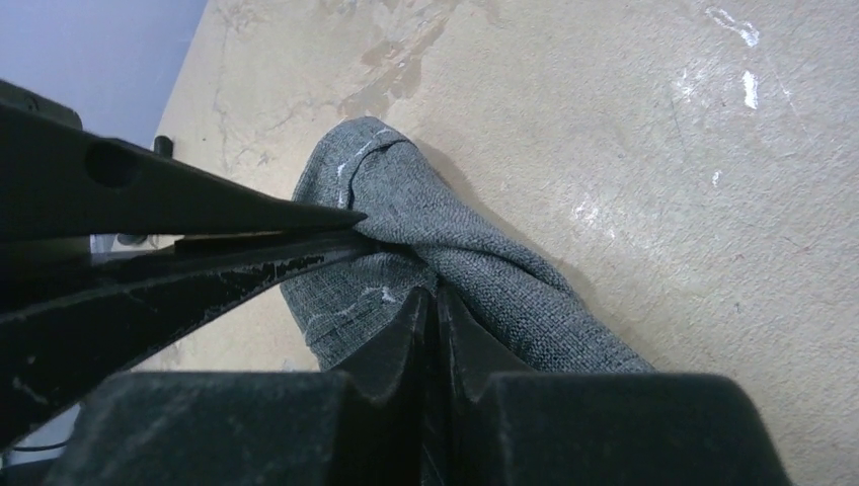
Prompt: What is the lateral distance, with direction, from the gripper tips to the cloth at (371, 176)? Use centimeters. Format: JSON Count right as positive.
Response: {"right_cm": -2.1}

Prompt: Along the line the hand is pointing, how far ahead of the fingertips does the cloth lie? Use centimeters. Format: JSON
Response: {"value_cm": 3.2}

